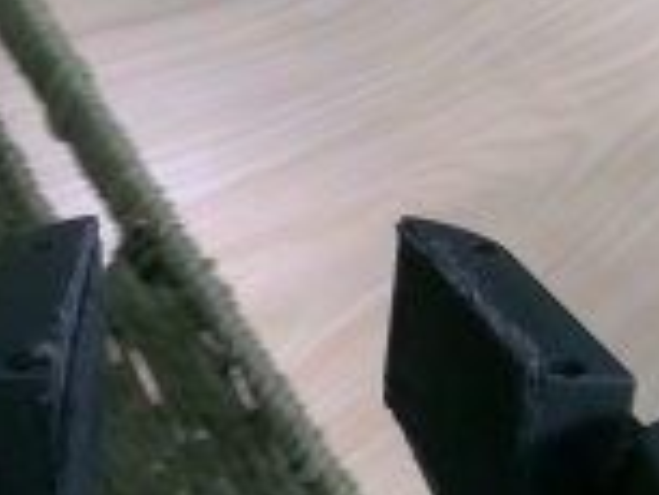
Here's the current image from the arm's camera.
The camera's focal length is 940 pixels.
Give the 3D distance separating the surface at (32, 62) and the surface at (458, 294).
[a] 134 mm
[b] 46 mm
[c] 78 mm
a

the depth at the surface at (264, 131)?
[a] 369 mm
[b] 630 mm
a

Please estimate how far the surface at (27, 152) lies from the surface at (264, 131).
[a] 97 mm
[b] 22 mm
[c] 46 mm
a

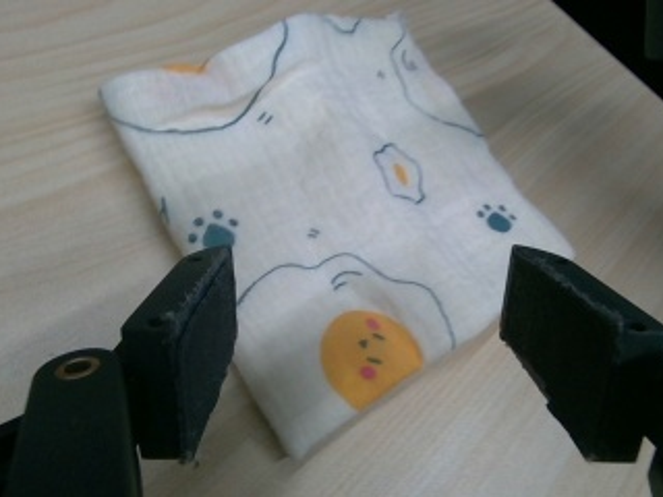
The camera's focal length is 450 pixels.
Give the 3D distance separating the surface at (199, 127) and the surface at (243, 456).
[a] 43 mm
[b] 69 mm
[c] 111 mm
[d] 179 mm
c

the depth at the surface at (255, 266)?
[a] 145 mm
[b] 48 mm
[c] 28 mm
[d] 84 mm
a

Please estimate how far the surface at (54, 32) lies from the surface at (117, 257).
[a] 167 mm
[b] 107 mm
b

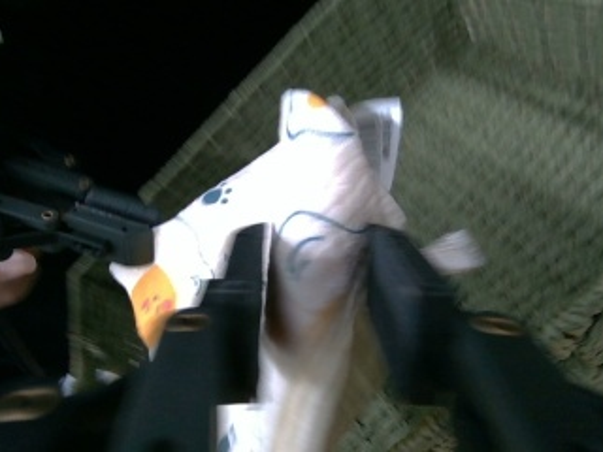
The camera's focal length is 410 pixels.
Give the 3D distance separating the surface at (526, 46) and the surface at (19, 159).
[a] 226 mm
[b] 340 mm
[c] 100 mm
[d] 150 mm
b

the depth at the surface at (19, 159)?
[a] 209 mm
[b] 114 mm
a

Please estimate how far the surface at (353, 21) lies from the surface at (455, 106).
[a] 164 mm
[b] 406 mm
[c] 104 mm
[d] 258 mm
c

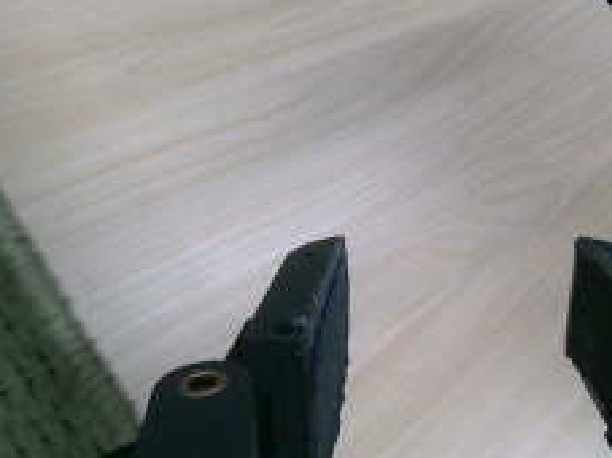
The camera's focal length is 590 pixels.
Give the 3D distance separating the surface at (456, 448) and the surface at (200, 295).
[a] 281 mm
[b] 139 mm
b

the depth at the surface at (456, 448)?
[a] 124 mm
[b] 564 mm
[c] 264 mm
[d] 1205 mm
c

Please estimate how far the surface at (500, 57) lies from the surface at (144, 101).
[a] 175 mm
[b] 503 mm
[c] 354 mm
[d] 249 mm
d

